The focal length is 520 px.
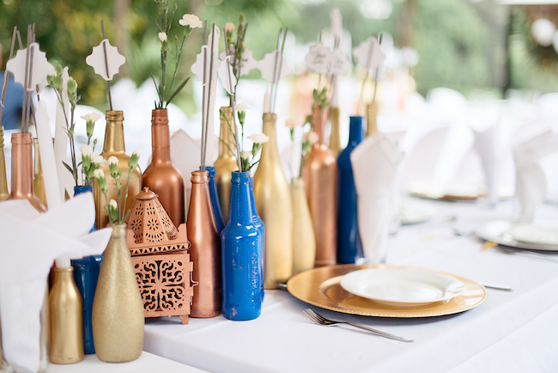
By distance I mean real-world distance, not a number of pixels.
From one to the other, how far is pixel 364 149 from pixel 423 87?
10.6 m

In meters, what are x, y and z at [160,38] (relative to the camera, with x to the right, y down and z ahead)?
(-0.16, -0.21, 0.73)

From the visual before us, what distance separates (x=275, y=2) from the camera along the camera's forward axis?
8.16m

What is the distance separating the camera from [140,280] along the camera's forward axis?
725 mm

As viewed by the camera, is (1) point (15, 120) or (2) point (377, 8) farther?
(2) point (377, 8)

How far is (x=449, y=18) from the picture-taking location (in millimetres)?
10680

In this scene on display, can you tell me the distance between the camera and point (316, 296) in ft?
2.75

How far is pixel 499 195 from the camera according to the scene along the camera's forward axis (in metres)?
1.77

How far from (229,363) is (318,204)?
440mm

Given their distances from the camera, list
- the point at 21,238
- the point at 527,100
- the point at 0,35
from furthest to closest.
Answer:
the point at 0,35 → the point at 527,100 → the point at 21,238

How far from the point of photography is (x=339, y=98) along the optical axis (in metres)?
1.13

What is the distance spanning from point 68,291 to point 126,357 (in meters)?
0.11

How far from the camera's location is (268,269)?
906 millimetres

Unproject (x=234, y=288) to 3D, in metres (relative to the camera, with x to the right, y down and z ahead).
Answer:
(-0.06, 0.15, 0.76)

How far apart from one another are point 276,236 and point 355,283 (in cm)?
15

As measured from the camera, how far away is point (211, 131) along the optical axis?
2.75ft

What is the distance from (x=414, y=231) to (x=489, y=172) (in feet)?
1.51

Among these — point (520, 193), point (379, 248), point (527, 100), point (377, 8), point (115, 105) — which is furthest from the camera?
point (377, 8)

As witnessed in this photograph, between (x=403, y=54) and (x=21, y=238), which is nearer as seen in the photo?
(x=21, y=238)

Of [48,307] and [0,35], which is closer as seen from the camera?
[48,307]

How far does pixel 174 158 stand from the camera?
3.05 ft

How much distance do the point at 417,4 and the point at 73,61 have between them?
263 inches

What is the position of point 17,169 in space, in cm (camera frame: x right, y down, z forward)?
(-32, -2, 65)
